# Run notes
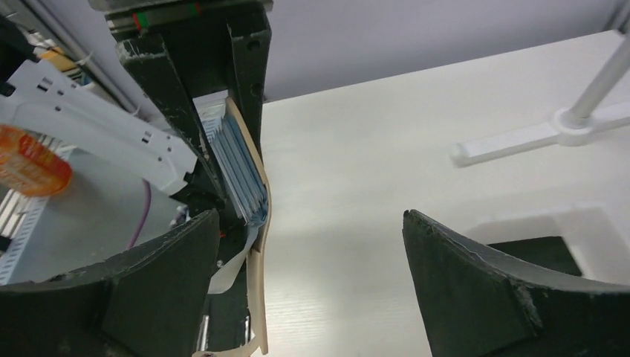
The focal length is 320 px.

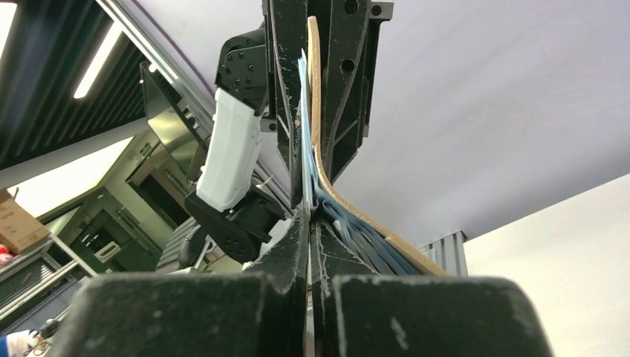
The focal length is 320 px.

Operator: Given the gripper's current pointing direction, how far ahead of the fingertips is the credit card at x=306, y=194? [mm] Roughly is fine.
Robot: 7mm
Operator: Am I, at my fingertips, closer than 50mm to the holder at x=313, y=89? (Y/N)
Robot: N
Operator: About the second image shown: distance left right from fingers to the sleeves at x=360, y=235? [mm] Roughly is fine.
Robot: right by 19mm
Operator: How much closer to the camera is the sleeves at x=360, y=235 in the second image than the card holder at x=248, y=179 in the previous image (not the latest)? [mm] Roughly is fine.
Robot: 77mm
